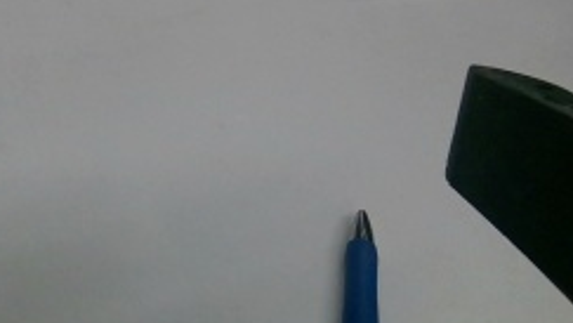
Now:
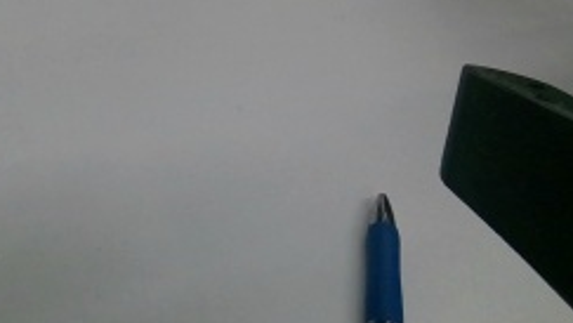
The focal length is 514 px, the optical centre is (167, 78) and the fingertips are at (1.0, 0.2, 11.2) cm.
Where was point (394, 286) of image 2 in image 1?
[371, 304]
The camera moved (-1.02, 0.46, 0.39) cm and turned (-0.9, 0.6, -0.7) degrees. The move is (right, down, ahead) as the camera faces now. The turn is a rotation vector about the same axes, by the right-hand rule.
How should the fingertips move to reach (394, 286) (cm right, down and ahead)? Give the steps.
Same point in image 1: (371, 304)
Lens distortion: small
Without the rotation = (371, 304) rotated by (0.9, -0.6, 0.7) degrees = (361, 296)
Parallax in x = 361 − 394 = -33 px
Pixels from centre = 361 − 167 = 194 px
Depth = (focal length × move right − pixels from centre × move ahead) / parallax = (514 × (-1.02) − 194 × 0.39) / (-33) = (-524.28 − 75.66) / (-33) = -599.94 / (-33) = 18.2 cm
Right of the camera = (x − centre x) × depth / focal length = (394 − 167) × 18.2 / 514 = 8.0 cm
Down from the camera = (y − centre y) × depth / focal length = (286 − 78) × 18.2 / 514 = 7.4 cm
From the fingertips = (right, down, depth) − fingertips = (8.0, 7.4, 18.2) − (1.0, 0.2, 11.2) = (7.0, 7.2, 7.0) cm
Between the fingers? no
